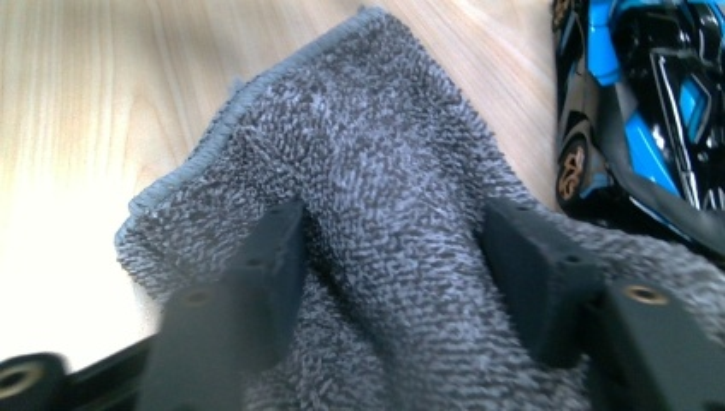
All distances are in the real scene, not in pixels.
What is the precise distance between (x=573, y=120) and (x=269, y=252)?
11.0cm

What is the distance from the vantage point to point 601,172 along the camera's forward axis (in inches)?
3.90

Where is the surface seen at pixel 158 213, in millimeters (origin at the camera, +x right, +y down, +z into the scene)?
(-58, 2, 106)

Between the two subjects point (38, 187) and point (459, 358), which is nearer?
point (459, 358)

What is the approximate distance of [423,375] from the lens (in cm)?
7.8

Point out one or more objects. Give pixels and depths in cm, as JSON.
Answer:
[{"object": "towel", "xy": [385, 213], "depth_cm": 9.5}, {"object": "car", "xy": [642, 110], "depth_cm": 10.6}]

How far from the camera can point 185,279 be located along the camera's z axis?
0.324 feet

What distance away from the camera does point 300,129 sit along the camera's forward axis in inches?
4.43

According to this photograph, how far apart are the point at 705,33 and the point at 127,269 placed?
18.0 centimetres

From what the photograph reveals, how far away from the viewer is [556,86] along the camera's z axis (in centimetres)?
15.2

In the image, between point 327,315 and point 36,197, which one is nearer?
point 327,315

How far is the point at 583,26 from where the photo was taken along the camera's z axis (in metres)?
0.137

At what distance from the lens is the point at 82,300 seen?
11.7 cm

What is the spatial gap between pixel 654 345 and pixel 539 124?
108 millimetres

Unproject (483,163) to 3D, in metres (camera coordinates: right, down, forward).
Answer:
(0.035, -0.012, 0.108)

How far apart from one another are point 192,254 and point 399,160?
0.063 m

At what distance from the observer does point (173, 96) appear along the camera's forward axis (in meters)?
0.160
